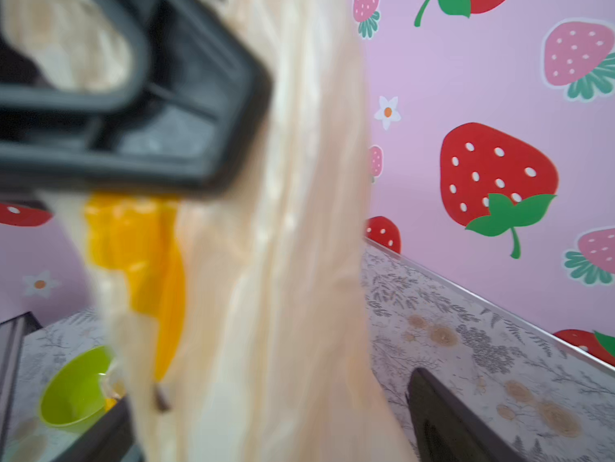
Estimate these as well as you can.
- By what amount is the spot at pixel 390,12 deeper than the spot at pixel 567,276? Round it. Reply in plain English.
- 0.07 meters.
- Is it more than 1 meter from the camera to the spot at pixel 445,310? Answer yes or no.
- no
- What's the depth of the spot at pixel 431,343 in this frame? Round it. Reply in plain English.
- About 0.45 meters from the camera.
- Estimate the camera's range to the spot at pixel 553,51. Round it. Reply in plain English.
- The camera is 0.38 meters from the spot at pixel 553,51.
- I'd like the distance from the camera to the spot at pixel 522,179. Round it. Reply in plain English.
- Roughly 0.45 meters from the viewpoint.
